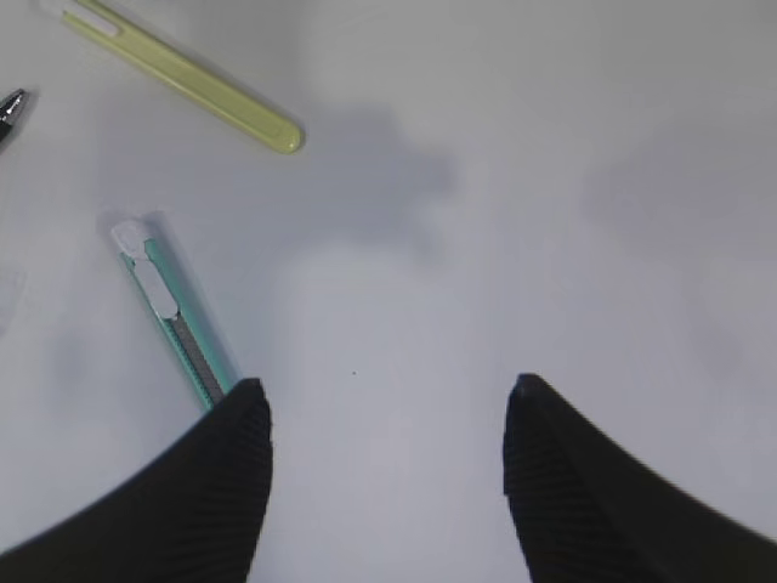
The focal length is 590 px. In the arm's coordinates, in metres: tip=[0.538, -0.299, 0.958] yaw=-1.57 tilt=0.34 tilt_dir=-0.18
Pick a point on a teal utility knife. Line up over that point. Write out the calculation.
Teal utility knife: at (154, 276)
Spot straight below the gripper: (355, 289)
Error right in the picture ≈ -0.091 m
Error up in the picture ≈ 0.007 m
Picture right, in the arm's axes = (cos(yaw), sin(yaw)) = (cos(-1.57), sin(-1.57)) = (0.001, -1.000)
Picture up, in the arm's axes = (-sin(yaw), cos(yaw)) = (1.000, 0.001)
Move = error right × picture right + error up × picture up = -0.091 × (0.001, -1.000) + 0.007 × (1.000, 0.001) = (0.007, 0.091) m
New position = tip + move = (0.538, -0.299) + (0.007, 0.091) = (0.545, -0.208) m
Distance to move = √(0.007² + 0.091²) = 0.091 m
Already lined up (within 0.02 m)? 0.091 ≥ 0.02, so no
